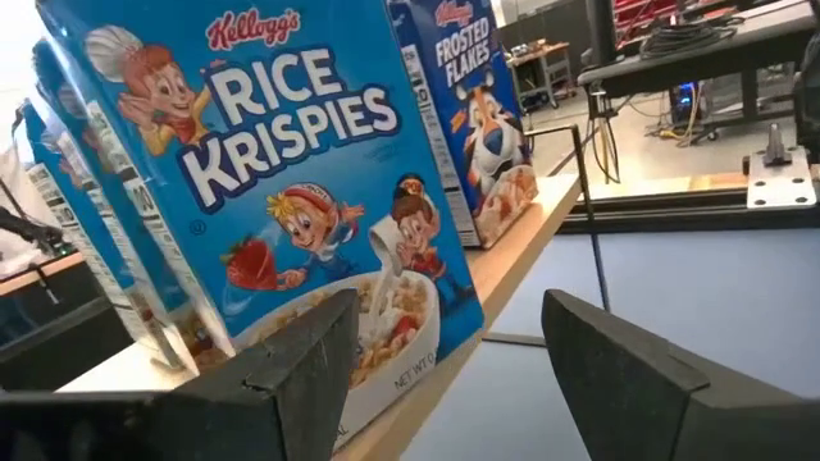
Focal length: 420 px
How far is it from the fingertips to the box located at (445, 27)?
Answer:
5.3 inches
